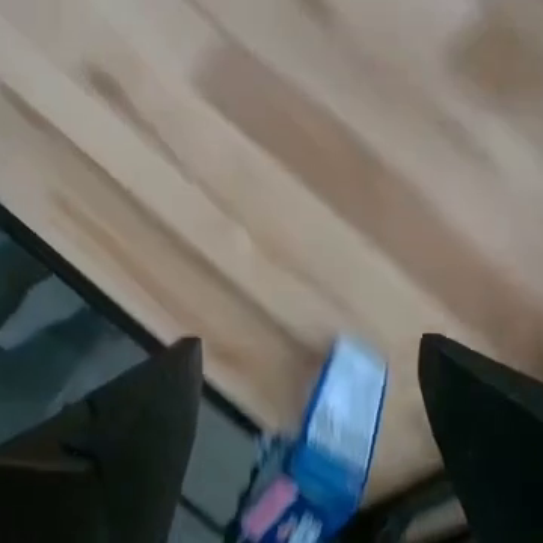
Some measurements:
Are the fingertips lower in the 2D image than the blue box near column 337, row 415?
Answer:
no
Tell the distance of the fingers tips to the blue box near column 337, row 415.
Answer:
~190 mm
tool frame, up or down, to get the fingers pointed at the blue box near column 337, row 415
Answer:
down
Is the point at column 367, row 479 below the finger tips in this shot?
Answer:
yes
